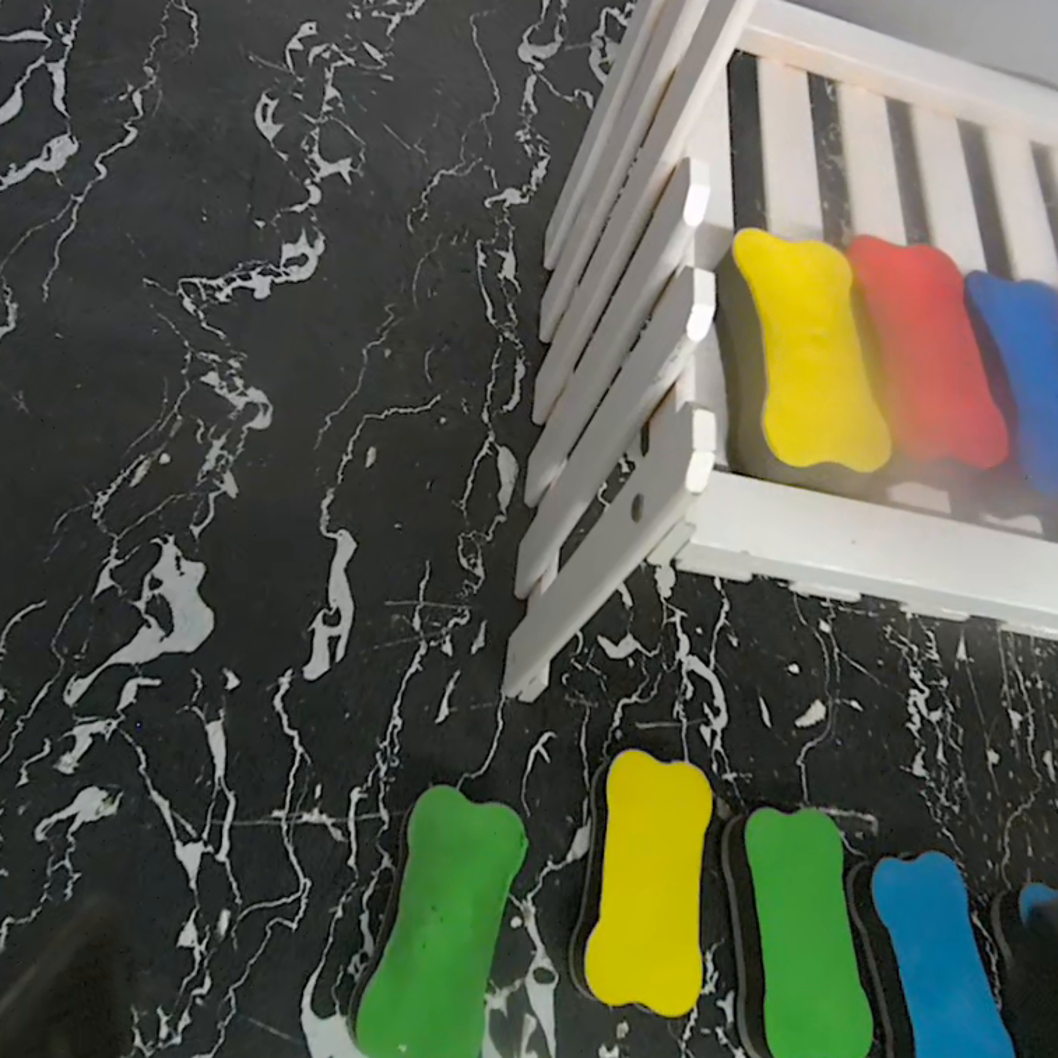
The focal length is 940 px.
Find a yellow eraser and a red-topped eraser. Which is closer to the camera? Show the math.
Yellow eraser: pixel (639, 959), depth ≈ 29.8 cm
Red-topped eraser: pixel (937, 400), depth ≈ 25.4 cm
Comparison: 25.4 < 29.8
Answer: red-topped eraser
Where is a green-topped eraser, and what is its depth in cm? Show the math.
Pixel: (461, 849)
Edge pixels: (394, 920), (494, 947)
Span in pixels = √((494 − 394)² + (947 − 920)²) = 104 px
True span ≈ 3.1 cm
Distance from the camera = focal length × true span / span in pixels = 940 × 3.1 / 104 = 28.0 cm
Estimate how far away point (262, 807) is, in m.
0.301
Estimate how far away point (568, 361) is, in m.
0.367
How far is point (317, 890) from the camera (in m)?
0.295
